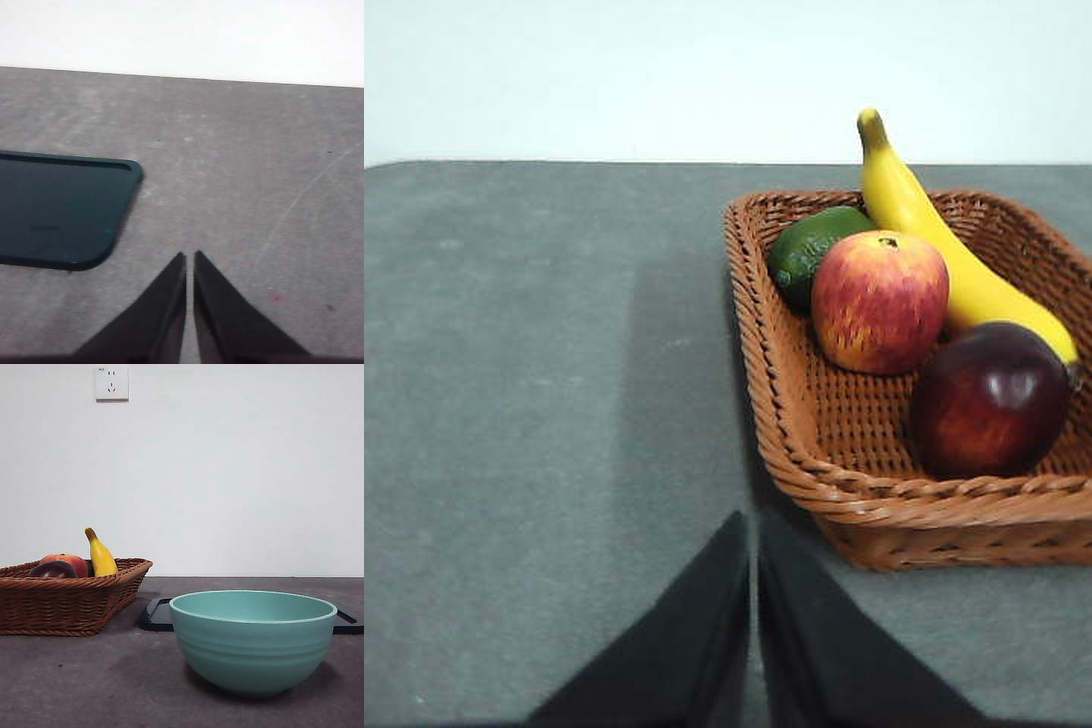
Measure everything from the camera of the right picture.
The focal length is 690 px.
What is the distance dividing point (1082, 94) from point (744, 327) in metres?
0.604

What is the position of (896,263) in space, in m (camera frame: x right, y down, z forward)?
(0.080, -0.048, 0.327)

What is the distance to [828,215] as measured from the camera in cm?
41.0

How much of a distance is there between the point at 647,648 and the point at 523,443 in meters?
0.261

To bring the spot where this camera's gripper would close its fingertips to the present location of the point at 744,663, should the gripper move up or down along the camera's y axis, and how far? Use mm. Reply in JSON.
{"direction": "down", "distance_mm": 20}

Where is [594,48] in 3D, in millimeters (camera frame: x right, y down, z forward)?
(-122, -292, 644)

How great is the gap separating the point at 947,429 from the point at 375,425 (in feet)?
0.857

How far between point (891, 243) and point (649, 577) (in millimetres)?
196

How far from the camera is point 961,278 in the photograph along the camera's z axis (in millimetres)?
374

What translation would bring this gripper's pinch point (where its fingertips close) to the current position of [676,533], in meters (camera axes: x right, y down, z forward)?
(-0.027, 0.039, 0.157)

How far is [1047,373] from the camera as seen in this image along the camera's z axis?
26.6 centimetres

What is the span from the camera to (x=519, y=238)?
0.532m

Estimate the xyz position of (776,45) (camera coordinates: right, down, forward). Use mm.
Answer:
(46, -302, 655)

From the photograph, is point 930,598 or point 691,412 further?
point 691,412

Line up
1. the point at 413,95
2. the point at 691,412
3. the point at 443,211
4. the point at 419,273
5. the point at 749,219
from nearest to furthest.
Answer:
the point at 691,412 → the point at 749,219 → the point at 419,273 → the point at 443,211 → the point at 413,95

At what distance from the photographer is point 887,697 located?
0.069m

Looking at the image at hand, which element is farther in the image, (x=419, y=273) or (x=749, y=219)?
(x=419, y=273)

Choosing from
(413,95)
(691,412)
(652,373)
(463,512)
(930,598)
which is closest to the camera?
(930,598)

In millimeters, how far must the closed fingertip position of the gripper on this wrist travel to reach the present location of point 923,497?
107

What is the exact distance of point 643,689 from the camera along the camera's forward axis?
0.072 metres

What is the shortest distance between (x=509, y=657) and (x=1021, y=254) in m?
0.351

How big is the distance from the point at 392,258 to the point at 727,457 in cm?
31.5

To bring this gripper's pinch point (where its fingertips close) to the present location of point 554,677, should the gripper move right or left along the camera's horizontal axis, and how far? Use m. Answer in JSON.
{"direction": "left", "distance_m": 0.062}

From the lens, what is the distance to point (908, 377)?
0.362 meters

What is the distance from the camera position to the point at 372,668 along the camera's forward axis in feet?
0.748

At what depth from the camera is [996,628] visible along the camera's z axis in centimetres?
24.5

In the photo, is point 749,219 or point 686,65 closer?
point 749,219
